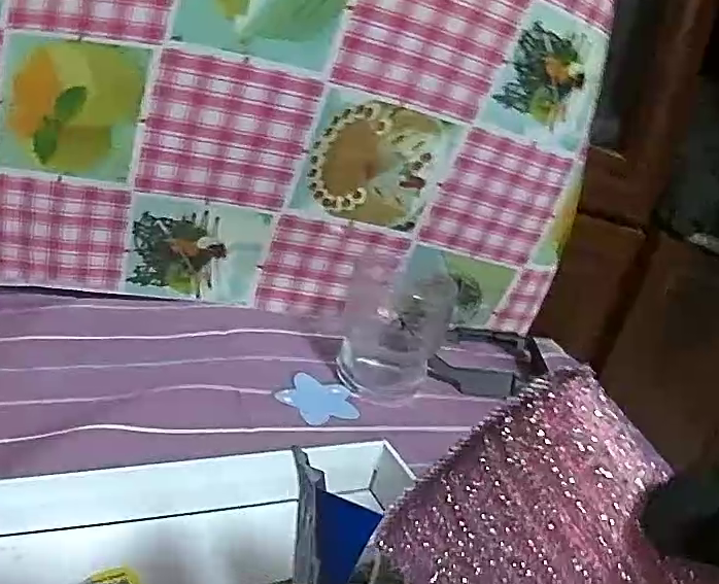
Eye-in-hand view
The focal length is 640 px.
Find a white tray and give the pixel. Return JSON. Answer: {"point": [100, 496]}
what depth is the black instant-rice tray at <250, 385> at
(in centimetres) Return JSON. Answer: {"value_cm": null}
